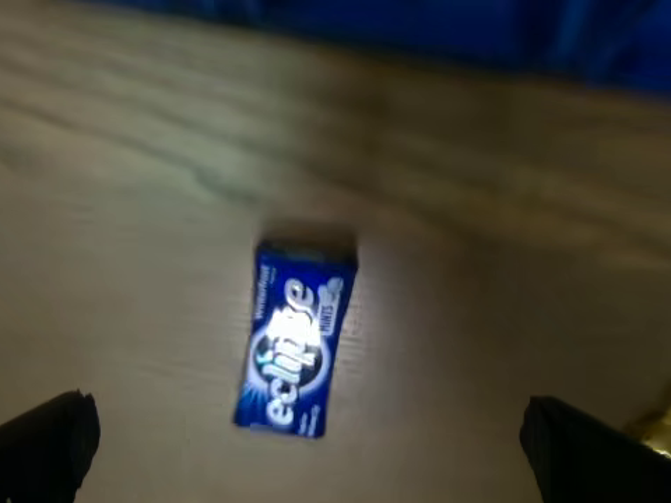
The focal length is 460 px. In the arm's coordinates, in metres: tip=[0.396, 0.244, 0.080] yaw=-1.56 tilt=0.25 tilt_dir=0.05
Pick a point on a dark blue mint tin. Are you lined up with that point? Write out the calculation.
Dark blue mint tin: pixel (304, 274)
Where the gripper would land: (320, 293)
Error right in the picture ~ -0.006 m
Error up in the picture ~ 0.007 m
Picture right, in the arm's axes = (cos(yaw), sin(yaw)) = (cos(-1.56), sin(-1.56)) = (0.011, -1.000)
Picture up, in the arm's axes = (-sin(yaw), cos(yaw)) = (1.000, 0.011)
Move = error right * picture right + error up * picture up = -0.006 * (0.011, -1.000) + 0.007 * (1.000, 0.011) = (0.007, 0.006) m
New position = tip + move = (0.396, 0.244) + (0.007, 0.006) = (0.403, 0.250) m
Length of the move = sqrt(0.007**2 + 0.006**2) = 0.009 m
Lined up (within 0.02 m)? 0.009 < 0.02, so yes
